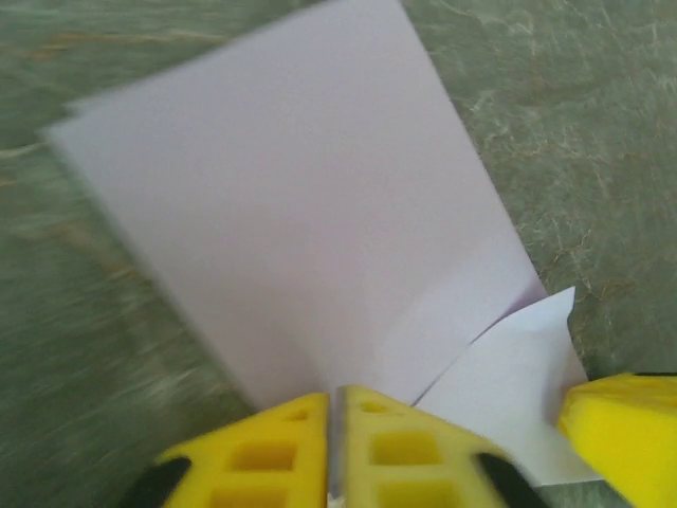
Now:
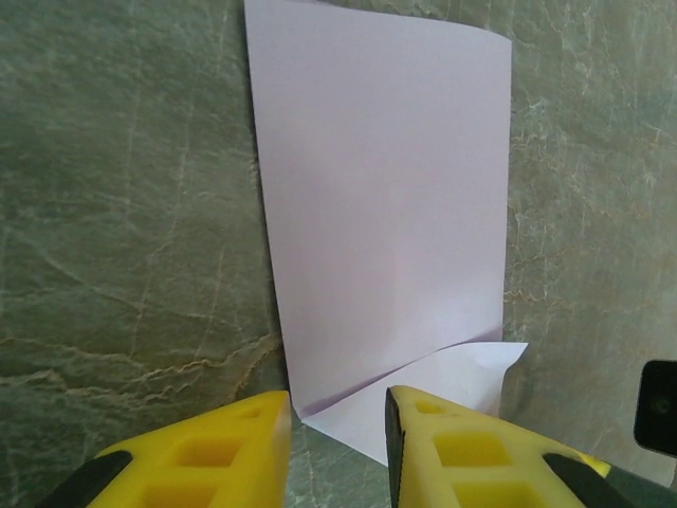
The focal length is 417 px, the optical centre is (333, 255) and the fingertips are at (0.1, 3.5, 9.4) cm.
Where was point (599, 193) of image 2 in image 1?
[606, 139]
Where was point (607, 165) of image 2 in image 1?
[603, 104]
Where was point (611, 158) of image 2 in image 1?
[605, 94]
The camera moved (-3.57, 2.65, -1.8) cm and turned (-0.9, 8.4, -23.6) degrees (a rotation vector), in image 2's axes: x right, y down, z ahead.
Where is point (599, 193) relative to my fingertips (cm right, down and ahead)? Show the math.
Same point in image 1: (606, 139)
Lens distortion: small
Corrected for the turn = (606, 139) rotated by (0.9, -8.4, 23.6) degrees = (550, 240)
Shift in x = 550 − 599 = -49 px
Pixels from centre = 550 − 333 = 217 px
Depth = (focal length × move right − pixels from centre × move ahead) ÷ shift = (417 × (-3.57) − 217 × (-1.8)) ÷ (-49) = (-1488.69 − (-390.6)) ÷ (-49) = -1098.09 ÷ (-49) = 22.4 cm
Right of the camera = (x − centre x) × depth ÷ focal length = (599 − 333) × 22.4 ÷ 417 = 14.3 cm
Down from the camera = (y − centre y) × depth ÷ focal length = (193 − 255) × 22.4 ÷ 417 = -3.3 cm
From the fingertips = (right, down, depth) − fingertips = (14.3, -3.3, 22.4) − (0.1, 3.5, 9.4) = (14.2, -6.8, 13.0) cm
Is that point where the fingertips would close? no
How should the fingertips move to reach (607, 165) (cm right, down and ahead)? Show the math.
Same point in image 1: (603, 104)
Lens distortion: small
Corrected for the turn = (603, 104) rotated by (0.9, -8.4, 23.6) degrees = (560, 209)
Shift in x = 560 − 607 = -47 px
Pixels from centre = 560 − 333 = 227 px
Depth = (focal length × move right − pixels from centre × move ahead) ÷ shift = (417 × (-3.57) − 227 × (-1.8)) ÷ (-47) = (-1488.69 − (-408.6)) ÷ (-47) = -1080.09 ÷ (-47) = 23.0 cm
Right of the camera ≈ 15.3 cm
Down from the camera ≈ -5.0 cm
From the fingertips = (right, down, depth) − fingertips = (15.3, -5.0, 23.0) − (0.1, 3.5, 9.4) = (15.2, -8.5, 13.6) cm
Is that point where the fingertips would close? no
